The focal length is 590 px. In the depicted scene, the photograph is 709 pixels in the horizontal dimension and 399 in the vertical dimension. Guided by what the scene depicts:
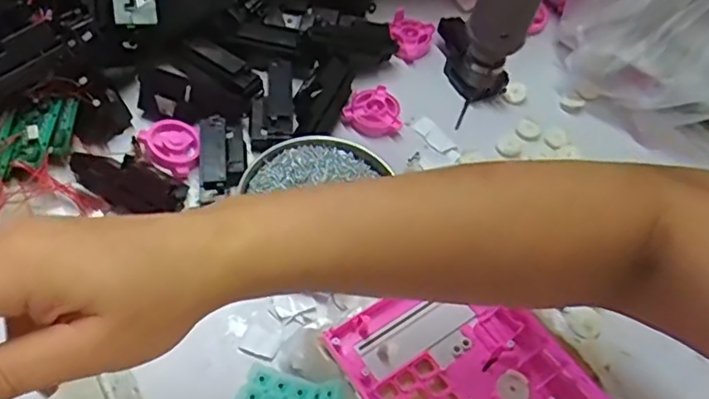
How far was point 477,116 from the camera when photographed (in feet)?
1.925

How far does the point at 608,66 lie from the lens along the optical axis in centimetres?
58.9

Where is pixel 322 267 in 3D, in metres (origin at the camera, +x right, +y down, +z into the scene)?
(-0.014, 0.030, 0.261)

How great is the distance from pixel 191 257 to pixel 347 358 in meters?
0.193

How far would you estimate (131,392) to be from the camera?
16.10 inches

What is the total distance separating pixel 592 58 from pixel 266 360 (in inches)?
16.82

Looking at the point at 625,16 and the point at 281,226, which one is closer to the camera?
the point at 281,226

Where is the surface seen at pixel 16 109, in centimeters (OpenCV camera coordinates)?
(-28.6, -7.5, 49.4)

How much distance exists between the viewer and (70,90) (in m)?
0.507

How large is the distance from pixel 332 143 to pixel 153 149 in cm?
15.5

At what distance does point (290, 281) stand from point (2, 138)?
0.357m

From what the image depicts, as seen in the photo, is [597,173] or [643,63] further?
[643,63]

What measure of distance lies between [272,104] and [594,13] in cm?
34.1

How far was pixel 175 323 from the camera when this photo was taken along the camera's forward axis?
236 mm

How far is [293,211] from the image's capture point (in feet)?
0.860

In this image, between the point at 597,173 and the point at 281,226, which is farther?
the point at 597,173

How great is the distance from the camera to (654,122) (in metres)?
0.593

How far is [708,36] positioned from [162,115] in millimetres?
526

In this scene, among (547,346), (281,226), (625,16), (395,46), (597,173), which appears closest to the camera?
(281,226)

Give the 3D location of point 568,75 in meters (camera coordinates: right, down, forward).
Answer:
(0.218, -0.127, 0.619)

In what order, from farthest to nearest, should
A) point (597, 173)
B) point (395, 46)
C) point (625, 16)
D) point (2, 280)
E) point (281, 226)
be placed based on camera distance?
point (395, 46) → point (625, 16) → point (597, 173) → point (281, 226) → point (2, 280)

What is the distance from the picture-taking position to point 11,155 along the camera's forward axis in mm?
484

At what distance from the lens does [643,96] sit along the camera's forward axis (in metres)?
0.576
